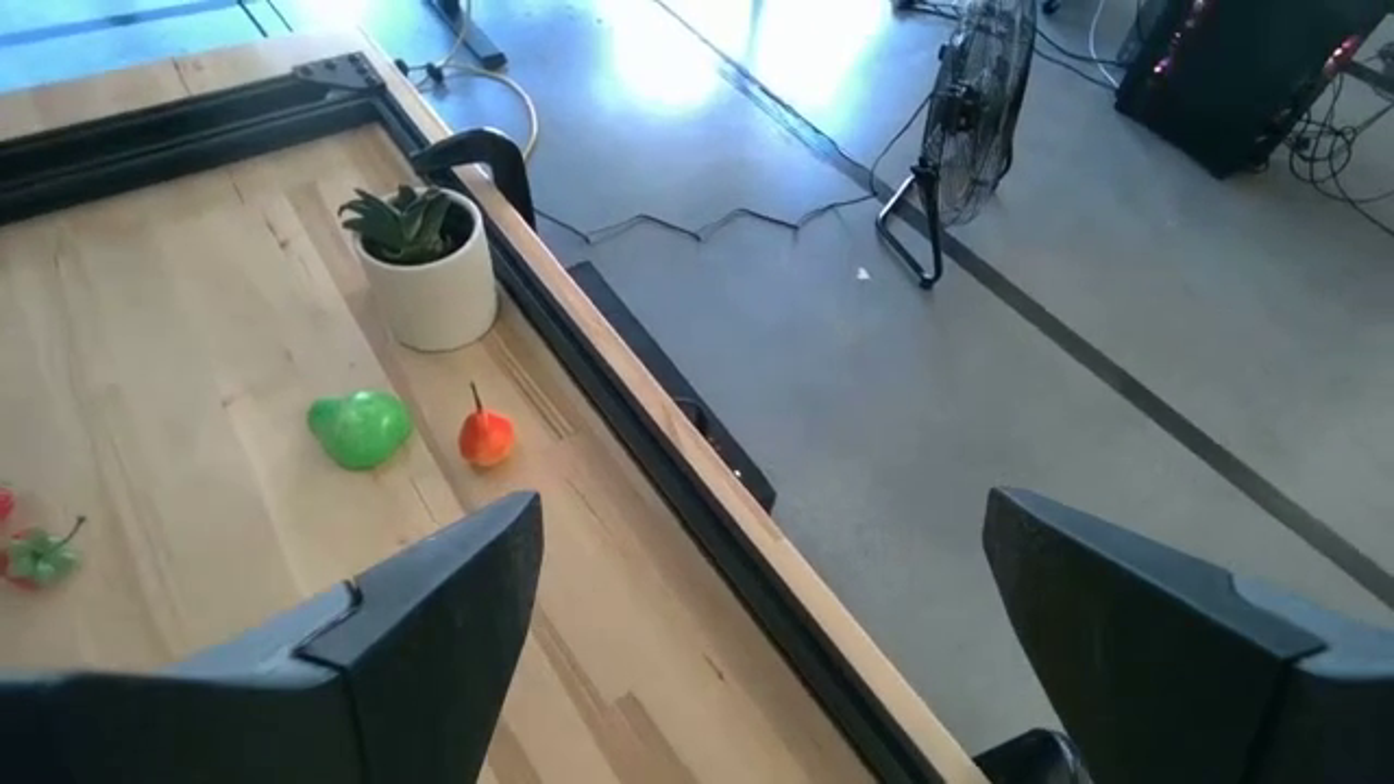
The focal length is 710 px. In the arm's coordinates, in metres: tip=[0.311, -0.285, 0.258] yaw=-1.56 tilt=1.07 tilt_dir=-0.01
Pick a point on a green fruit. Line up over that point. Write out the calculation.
Green fruit: pixel (358, 427)
Spot straight below the gripper: below the image
Error right in the image: about -0.199 m
Error up in the image: about 0.185 m
Image right, in the arm's axes = (cos(yaw), sin(yaw)) = (cos(-1.56), sin(-1.56)) = (0.011, -1.000)
Image up, in the arm's axes = (-sin(yaw), cos(yaw)) = (1.000, 0.011)
Move = error right * image right + error up * image up = -0.199 * (0.011, -1.000) + 0.185 * (1.000, 0.011) = (0.183, 0.201) m
Target = tip + move = (0.311, -0.285) + (0.183, 0.201) = (0.494, -0.084) m
Length of the move = sqrt(0.183^2 + 0.201^2) = 0.272 m
Lined up already (within 0.02 m)? 0.272 >= 0.02, so no
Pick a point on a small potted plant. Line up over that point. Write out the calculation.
Small potted plant: pixel (425, 260)
Spot straight below the gripper: below the image
Error right in the image: about -0.175 m
Error up in the image: about 0.280 m
Image right, in the arm's axes = (cos(yaw), sin(yaw)) = (cos(-1.56), sin(-1.56)) = (0.011, -1.000)
Image up, in the arm's axes = (-sin(yaw), cos(yaw)) = (1.000, 0.011)
Move = error right * image right + error up * image up = -0.175 * (0.011, -1.000) + 0.280 * (1.000, 0.011) = (0.278, 0.178) m
Target = tip + move = (0.311, -0.285) + (0.278, 0.178) = (0.589, -0.107) m
Length of the move = sqrt(0.278^2 + 0.178^2) = 0.330 m
Lined up already (within 0.02 m)? 0.330 >= 0.02, so no
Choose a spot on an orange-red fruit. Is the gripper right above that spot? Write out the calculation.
Orange-red fruit: pixel (484, 436)
Spot straight below the gripper: below the image
Error right in the image: about -0.126 m
Error up in the image: about 0.180 m
Image right, in the arm's axes = (cos(yaw), sin(yaw)) = (cos(-1.56), sin(-1.56)) = (0.011, -1.000)
Image up, in the arm's axes = (-sin(yaw), cos(yaw)) = (1.000, 0.011)
Move = error right * image right + error up * image up = -0.126 * (0.011, -1.000) + 0.180 * (1.000, 0.011) = (0.179, 0.128) m
Target = tip + move = (0.311, -0.285) + (0.179, 0.128) = (0.490, -0.157) m
Length of the move = sqrt(0.179^2 + 0.128^2) = 0.220 m
Lined up (within 0.02 m)? 0.220 >= 0.02, so no
